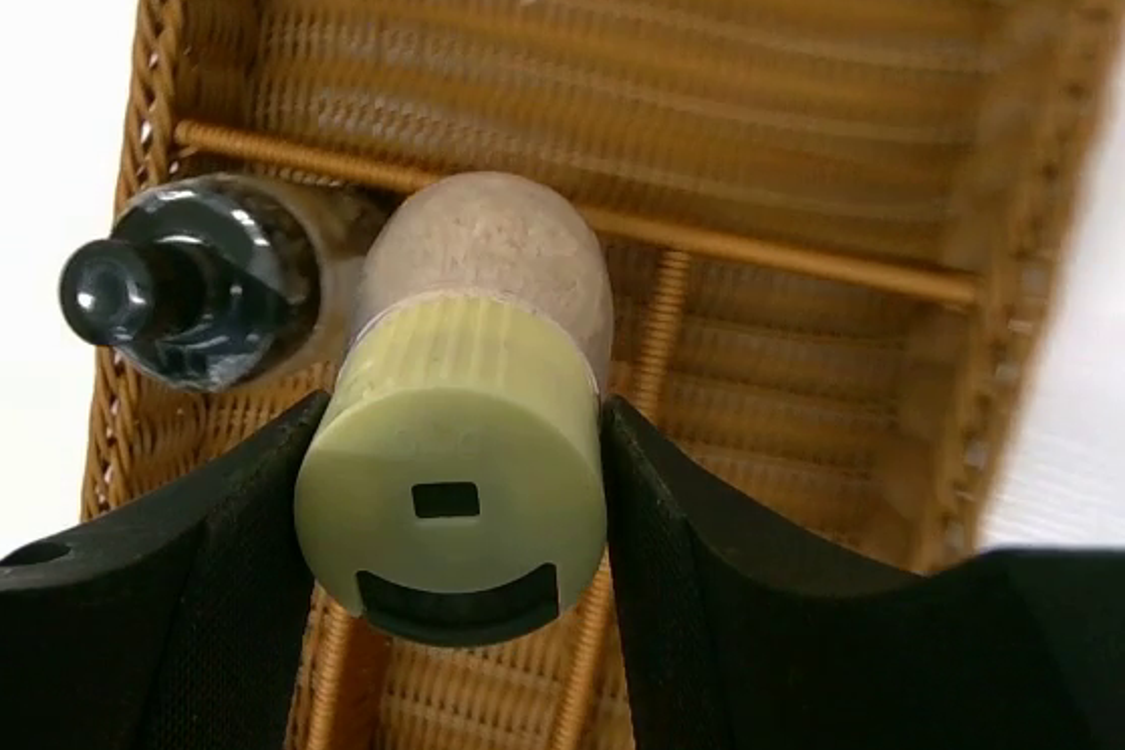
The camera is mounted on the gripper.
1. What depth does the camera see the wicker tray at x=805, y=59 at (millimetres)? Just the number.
274
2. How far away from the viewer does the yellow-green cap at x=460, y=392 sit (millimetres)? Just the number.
104
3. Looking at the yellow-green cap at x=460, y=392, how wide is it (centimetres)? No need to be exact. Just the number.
4
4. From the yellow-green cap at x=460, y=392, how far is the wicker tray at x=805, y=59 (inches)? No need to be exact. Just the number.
9
